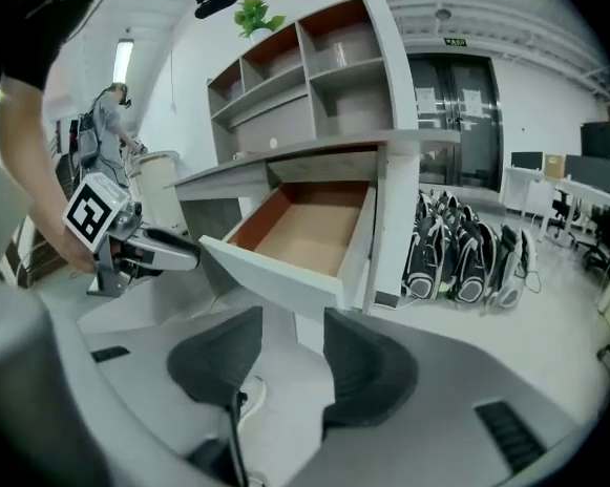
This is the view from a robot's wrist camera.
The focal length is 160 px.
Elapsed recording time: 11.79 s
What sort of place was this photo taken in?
It looks like an indoor office or lab with white walls, desks and a pale floor.
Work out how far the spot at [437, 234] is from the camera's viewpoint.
Roughly 0.624 metres
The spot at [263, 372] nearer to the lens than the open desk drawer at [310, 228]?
No
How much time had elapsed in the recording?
The elapsed recording time was 11.79 s.
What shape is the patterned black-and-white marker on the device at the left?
The marker is square.
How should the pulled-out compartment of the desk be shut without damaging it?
Push its front panel gently and evenly straight back in, keeping fingers clear of the edges.
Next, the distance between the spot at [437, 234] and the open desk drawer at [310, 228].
Roughly 0.702 metres
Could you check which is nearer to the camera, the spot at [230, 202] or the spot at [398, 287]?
The spot at [398, 287]
